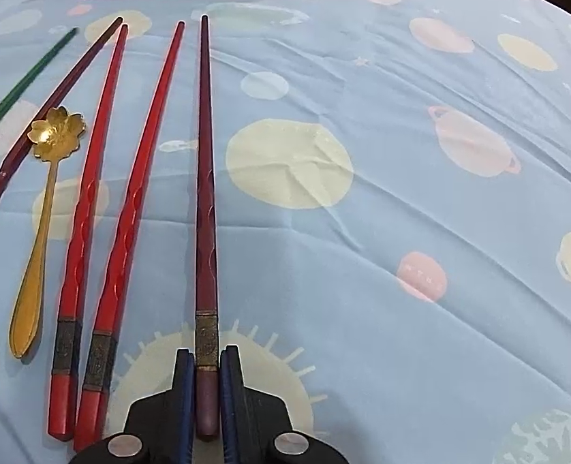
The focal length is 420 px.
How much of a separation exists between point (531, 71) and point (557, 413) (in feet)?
0.745

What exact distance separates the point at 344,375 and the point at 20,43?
284mm

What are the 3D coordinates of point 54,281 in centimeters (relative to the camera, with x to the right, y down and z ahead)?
(-8.2, 1.7, 13.3)

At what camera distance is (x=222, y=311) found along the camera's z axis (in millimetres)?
133

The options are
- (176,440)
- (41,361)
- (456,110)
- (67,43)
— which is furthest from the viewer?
(67,43)

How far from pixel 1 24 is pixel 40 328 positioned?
0.921 feet

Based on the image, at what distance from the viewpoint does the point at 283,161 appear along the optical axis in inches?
6.79

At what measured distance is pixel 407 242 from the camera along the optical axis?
15.5cm

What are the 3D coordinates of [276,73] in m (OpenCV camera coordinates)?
(-0.002, -0.081, 0.207)

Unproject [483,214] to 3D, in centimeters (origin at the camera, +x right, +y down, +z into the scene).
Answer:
(8.5, -0.8, 16.6)

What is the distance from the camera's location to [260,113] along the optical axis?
0.620ft

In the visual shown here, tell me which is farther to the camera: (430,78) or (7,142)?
(430,78)

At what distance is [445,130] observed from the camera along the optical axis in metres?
0.193

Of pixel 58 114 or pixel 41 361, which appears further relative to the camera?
pixel 58 114

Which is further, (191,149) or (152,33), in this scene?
(152,33)

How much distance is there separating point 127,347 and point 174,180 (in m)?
0.070

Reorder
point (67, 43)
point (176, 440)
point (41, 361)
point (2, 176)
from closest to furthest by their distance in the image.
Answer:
point (176, 440) < point (41, 361) < point (2, 176) < point (67, 43)

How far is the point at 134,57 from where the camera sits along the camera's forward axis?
214mm

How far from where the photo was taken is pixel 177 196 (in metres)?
0.159

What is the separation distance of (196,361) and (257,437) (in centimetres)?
4.5

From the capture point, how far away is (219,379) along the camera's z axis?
117 mm

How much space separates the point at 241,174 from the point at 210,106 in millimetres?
45

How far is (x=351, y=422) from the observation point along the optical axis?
116 millimetres
